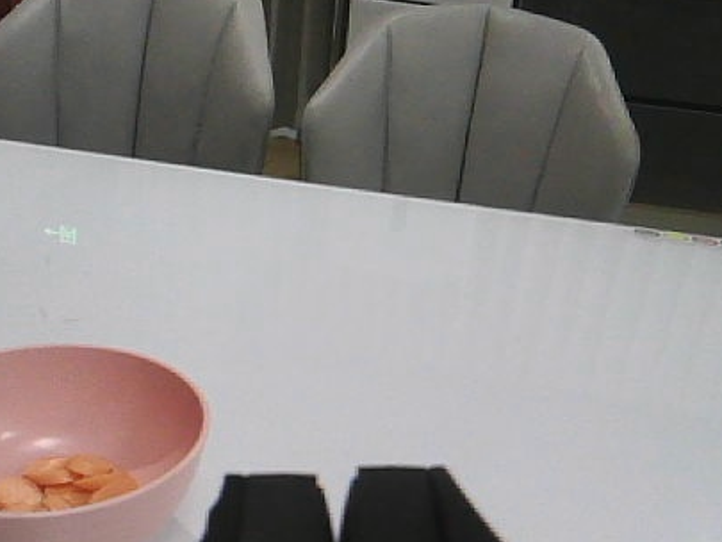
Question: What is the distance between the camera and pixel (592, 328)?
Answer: Approx. 66.1 cm.

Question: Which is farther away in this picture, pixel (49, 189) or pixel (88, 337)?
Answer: Pixel (49, 189).

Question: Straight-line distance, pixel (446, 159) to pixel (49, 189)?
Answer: Approx. 68.5 cm.

